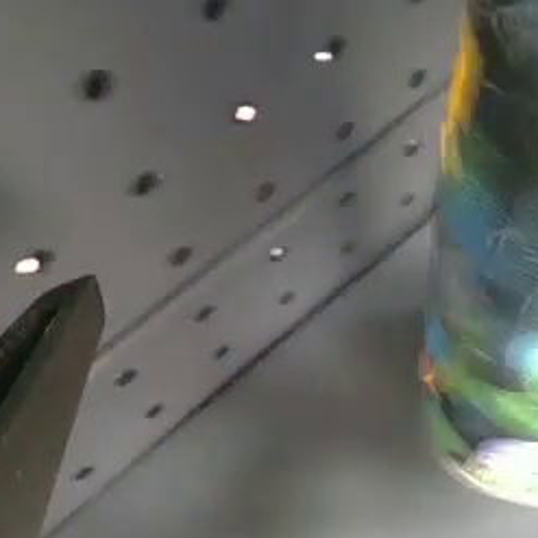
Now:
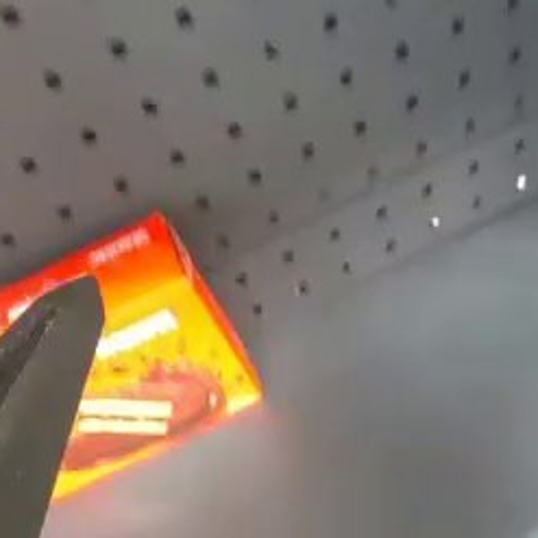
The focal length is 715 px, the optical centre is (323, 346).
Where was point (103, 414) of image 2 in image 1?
out of view
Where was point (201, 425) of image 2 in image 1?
out of view
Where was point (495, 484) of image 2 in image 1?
out of view
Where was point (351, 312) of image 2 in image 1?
out of view
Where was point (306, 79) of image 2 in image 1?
out of view
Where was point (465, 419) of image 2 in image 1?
out of view
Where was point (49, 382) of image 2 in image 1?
on the gripper
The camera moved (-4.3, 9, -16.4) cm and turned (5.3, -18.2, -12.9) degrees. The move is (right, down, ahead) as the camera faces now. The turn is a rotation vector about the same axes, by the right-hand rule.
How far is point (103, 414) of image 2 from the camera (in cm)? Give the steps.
In image 1: out of view, so can't triangulate
Depth by eye ≈ 31.7 cm
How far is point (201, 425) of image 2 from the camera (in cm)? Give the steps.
In image 1: out of view, so can't triangulate
Depth by eye ≈ 34.9 cm
